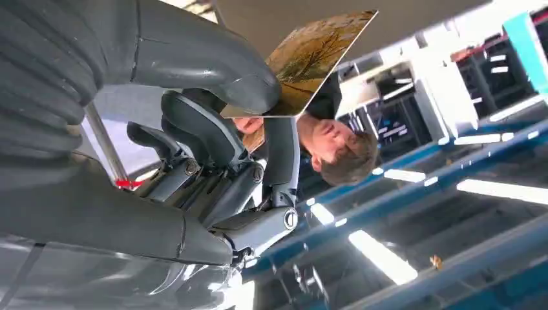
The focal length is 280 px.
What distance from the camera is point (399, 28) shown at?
0.384 meters

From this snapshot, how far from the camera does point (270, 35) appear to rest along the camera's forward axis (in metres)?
0.403

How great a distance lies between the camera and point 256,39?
40.2cm

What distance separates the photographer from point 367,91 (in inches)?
124.32

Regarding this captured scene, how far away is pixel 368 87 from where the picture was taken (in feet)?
10.319

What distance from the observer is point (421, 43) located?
266.2 cm

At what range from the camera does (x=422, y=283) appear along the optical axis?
7.601ft

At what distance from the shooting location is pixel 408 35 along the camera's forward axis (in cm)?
37.9
